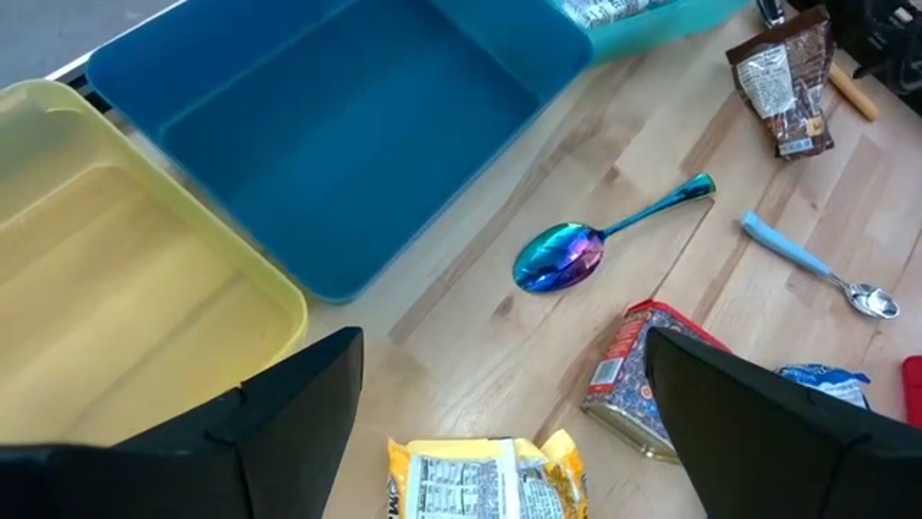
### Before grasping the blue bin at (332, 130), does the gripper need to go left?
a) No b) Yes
b

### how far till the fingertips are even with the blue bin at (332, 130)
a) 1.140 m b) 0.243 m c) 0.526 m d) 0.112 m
b

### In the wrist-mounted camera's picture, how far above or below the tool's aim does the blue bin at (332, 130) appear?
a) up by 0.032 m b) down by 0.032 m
a

